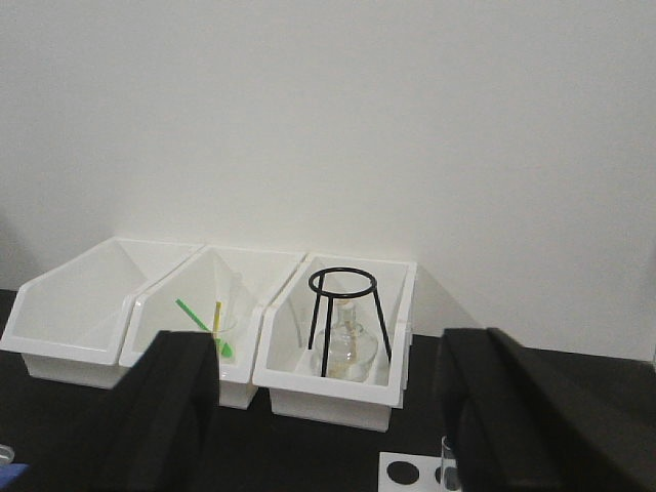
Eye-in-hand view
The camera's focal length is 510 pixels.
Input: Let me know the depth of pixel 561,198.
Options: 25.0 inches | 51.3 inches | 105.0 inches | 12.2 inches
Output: 25.0 inches
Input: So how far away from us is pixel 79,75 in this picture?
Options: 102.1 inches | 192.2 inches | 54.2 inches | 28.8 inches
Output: 28.8 inches
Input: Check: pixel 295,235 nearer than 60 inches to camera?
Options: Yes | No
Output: Yes
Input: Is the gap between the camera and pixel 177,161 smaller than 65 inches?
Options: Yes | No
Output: Yes
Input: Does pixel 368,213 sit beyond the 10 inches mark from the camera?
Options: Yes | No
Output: Yes
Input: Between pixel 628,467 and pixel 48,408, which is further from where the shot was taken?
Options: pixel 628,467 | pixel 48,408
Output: pixel 48,408
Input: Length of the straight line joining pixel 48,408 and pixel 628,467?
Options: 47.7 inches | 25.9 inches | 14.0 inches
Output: 25.9 inches
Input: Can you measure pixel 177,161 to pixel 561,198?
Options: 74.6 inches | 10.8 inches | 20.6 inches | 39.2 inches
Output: 20.6 inches
